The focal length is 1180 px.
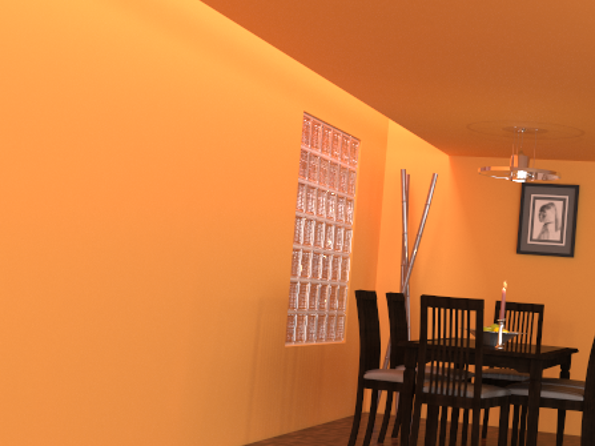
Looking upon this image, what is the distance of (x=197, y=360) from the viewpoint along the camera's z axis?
5.14 meters

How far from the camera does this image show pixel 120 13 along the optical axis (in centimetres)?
434

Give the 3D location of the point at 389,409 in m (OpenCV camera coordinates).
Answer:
(0.49, 0.99, 6.19)

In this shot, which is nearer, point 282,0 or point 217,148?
point 282,0

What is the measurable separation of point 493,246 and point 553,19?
151 inches

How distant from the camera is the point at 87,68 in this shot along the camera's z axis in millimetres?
4133

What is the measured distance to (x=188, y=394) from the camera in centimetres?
507

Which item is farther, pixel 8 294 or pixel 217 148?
pixel 217 148

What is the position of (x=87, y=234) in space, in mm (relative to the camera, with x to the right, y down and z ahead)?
(-742, 44, 4189)

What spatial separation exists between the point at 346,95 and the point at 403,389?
215cm

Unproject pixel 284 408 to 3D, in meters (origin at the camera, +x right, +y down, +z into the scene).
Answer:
(-0.07, 0.98, 6.23)

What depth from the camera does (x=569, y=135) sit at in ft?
20.7

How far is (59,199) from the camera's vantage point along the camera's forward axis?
400cm

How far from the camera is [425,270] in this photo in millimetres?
7675

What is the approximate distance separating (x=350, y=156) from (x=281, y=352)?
1527 millimetres

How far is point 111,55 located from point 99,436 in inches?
54.7

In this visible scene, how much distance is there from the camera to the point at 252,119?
5580 millimetres

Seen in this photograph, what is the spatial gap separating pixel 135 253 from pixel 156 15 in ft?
3.02

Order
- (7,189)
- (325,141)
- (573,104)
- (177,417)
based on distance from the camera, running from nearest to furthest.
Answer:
(7,189) → (177,417) → (573,104) → (325,141)

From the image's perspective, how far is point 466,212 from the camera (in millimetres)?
7613

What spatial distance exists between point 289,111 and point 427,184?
1918 millimetres

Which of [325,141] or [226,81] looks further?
[325,141]

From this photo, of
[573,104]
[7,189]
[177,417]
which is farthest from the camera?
[573,104]
